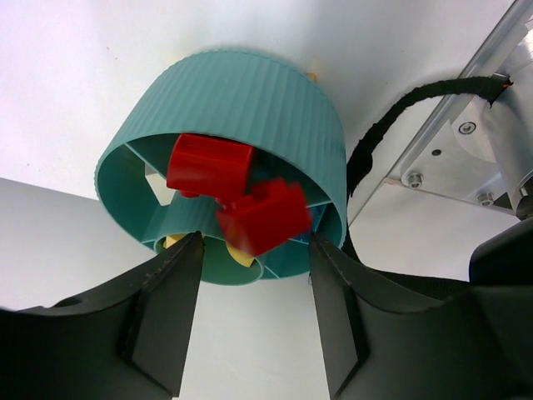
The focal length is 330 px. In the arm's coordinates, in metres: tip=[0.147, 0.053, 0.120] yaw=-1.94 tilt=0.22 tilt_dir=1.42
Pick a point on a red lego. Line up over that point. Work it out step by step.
Red lego: pixel (258, 222)
Where the gripper would land: (254, 241)
Gap right in the image ≈ 0.000 m
Gap up in the image ≈ 0.010 m
Image right, in the arm's axes = (cos(yaw), sin(yaw)) = (cos(-1.94), sin(-1.94)) = (-0.361, -0.933)
Image up, in the arm's axes = (-sin(yaw), cos(yaw)) = (0.933, -0.361)
Move = gap right · image right + gap up · image up = 0.000 · (-0.361, -0.933) + 0.010 · (0.933, -0.361) = (0.009, -0.004) m
Goal = tip + move = (0.147, 0.053) + (0.009, -0.004) = (0.156, 0.049) m
Distance to move = √(0.009² + (-0.004)²) = 0.010 m
Lined up already (within 0.02 m)? 0.010 < 0.02, so yes
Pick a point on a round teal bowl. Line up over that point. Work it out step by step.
Round teal bowl: pixel (272, 91)
Where the gripper would land: (254, 241)
Gap right in the image ≈ -0.007 m (measured in the arm's xy plane; from this camera angle, the point appears right of the landing spot)
Gap up in the image ≈ 0.028 m
Image right, in the arm's axes = (cos(yaw), sin(yaw)) = (cos(-1.94), sin(-1.94)) = (-0.361, -0.933)
Image up, in the arm's axes = (-sin(yaw), cos(yaw)) = (0.933, -0.361)
Move = gap right · image right + gap up · image up = -0.007 · (-0.361, -0.933) + 0.028 · (0.933, -0.361) = (0.029, -0.004) m
Goal = tip + move = (0.147, 0.053) + (0.029, -0.004) = (0.176, 0.049) m
Distance to move = √(0.029² + (-0.004)²) = 0.029 m
Lined up already (within 0.02 m)? 0.029 ≥ 0.02, so no
